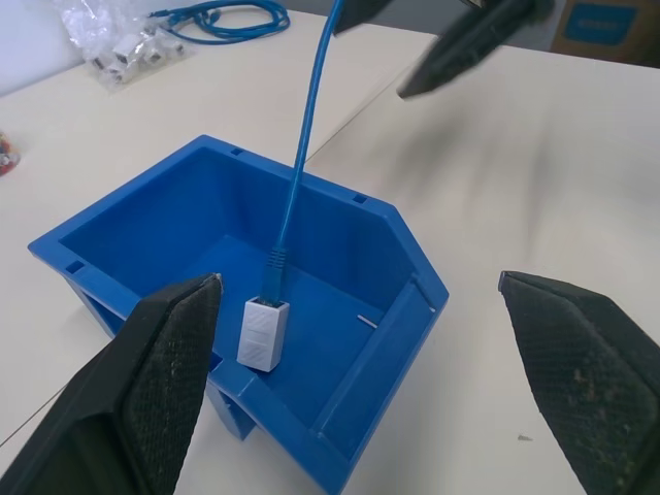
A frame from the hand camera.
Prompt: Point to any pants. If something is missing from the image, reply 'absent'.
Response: absent

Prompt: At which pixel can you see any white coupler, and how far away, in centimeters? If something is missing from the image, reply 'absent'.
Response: [261, 333], 21.3 cm

